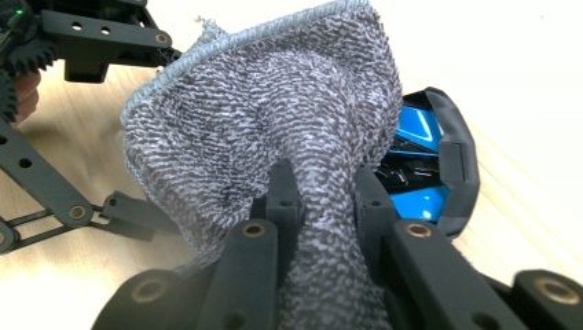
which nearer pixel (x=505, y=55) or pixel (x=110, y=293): Pixel (x=110, y=293)
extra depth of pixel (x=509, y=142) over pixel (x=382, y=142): 5 centimetres
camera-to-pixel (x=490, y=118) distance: 16 centimetres
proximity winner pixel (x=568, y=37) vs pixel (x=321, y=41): Pixel (x=321, y=41)
